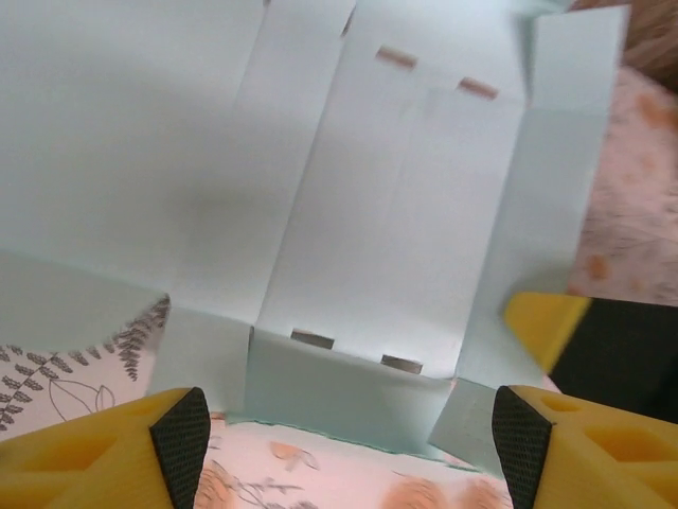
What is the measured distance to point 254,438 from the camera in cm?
18.1

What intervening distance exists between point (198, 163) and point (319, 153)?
55mm

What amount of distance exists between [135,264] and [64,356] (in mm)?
44

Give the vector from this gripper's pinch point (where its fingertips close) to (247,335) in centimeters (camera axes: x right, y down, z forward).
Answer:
(-4.5, 0.2, 9.2)

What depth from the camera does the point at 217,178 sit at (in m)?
0.186

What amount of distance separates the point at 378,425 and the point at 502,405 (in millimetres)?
121

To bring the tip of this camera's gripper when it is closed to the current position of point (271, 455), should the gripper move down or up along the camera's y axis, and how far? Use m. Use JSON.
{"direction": "down", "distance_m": 0.054}

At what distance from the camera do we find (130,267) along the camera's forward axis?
0.570ft

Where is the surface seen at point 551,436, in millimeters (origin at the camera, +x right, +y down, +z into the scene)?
(35, 30, 69)

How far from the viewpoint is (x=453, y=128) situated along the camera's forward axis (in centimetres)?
20.9

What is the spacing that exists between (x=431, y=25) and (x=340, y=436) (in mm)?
204

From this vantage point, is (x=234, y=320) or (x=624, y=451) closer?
(x=624, y=451)

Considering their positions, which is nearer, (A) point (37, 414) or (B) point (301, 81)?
(A) point (37, 414)

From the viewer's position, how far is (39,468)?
6.3cm

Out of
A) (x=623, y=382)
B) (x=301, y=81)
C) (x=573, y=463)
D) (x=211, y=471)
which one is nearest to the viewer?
(x=573, y=463)

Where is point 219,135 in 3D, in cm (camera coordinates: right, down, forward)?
(-5.6, -5.4, 18.7)

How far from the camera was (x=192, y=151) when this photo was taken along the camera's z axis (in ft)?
0.605

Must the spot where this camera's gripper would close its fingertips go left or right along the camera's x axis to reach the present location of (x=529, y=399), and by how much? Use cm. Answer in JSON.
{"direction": "right", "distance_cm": 3.5}

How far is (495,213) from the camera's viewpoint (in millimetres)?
209

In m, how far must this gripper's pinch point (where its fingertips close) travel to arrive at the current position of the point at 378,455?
0.128

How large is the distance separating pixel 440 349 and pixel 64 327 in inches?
6.47

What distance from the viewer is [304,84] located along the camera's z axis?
0.644 feet

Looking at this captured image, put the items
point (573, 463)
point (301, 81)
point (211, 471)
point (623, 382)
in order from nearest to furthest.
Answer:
point (573, 463)
point (623, 382)
point (211, 471)
point (301, 81)

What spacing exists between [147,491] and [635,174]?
43.6 cm

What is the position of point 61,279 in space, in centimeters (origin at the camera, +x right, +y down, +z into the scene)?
(-11.3, 1.0, 16.5)

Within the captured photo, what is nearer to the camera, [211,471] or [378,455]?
[211,471]

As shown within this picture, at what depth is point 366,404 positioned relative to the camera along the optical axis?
7.72 inches
